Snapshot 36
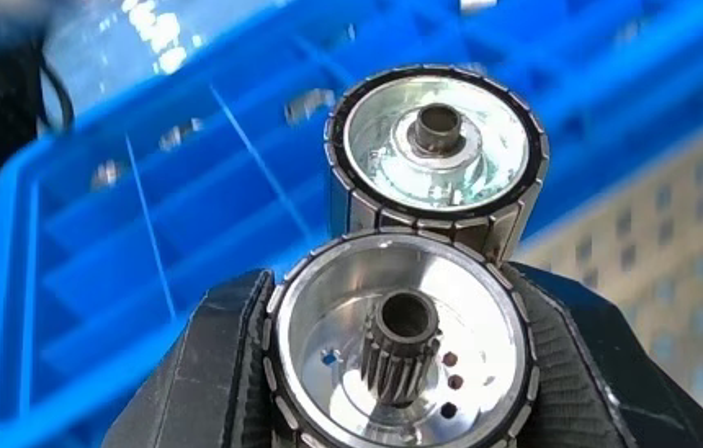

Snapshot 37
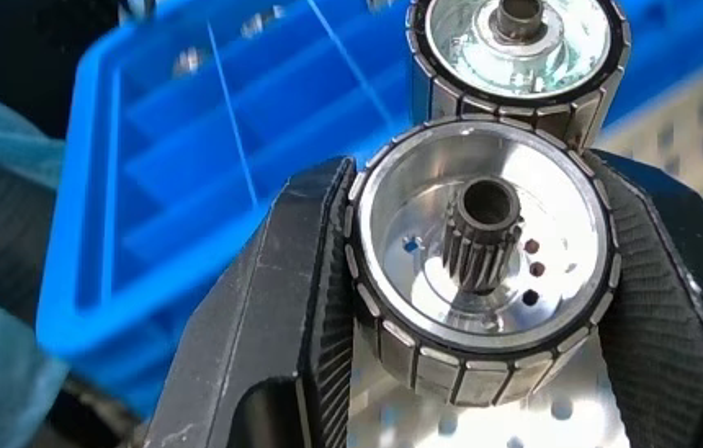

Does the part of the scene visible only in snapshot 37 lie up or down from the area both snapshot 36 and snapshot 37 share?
Down.
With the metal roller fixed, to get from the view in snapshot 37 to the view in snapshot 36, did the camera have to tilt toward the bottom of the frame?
No.
